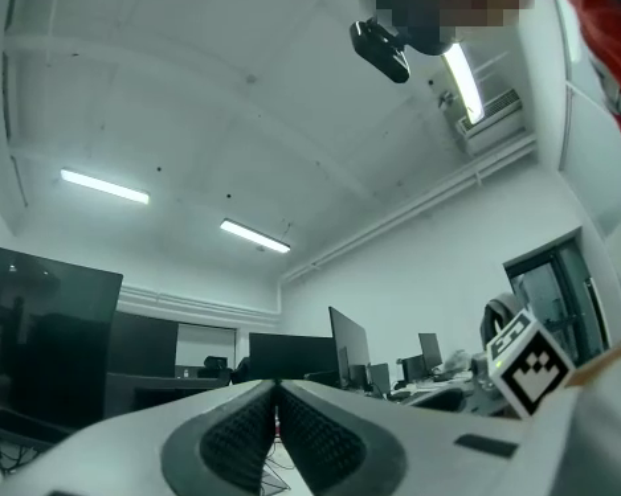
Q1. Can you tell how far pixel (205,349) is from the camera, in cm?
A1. It's about 300.6 cm away.

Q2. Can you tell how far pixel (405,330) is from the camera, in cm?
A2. It's about 252.5 cm away.

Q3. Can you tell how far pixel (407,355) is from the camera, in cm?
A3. It's about 237.8 cm away.

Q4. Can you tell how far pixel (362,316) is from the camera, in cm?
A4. It's about 298.7 cm away.

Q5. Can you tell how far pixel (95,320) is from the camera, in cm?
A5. It's about 20.9 cm away.

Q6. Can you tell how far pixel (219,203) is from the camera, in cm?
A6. It's about 294.4 cm away.

